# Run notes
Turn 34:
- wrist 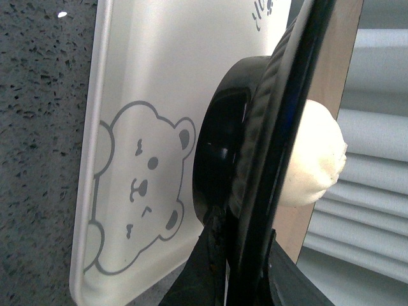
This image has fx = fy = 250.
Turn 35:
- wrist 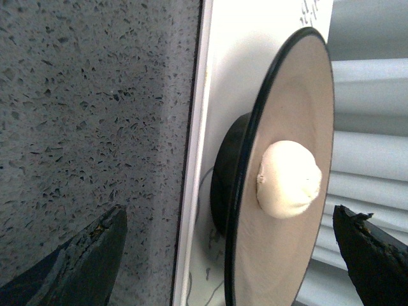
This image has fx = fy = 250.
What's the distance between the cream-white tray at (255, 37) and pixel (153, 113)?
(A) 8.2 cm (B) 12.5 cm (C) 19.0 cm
B
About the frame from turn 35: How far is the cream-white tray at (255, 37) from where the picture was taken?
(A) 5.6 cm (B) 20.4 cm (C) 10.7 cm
B
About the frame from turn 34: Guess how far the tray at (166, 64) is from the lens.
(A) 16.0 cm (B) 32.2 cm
A
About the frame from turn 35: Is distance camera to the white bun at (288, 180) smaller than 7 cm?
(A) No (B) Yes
A
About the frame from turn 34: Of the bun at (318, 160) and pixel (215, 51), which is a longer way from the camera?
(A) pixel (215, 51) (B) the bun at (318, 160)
A
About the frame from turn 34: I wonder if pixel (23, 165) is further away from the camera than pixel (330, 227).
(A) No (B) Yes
A
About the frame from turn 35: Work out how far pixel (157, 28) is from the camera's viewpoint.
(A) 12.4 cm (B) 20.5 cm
A
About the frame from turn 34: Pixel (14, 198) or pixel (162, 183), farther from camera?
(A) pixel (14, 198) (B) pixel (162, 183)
B
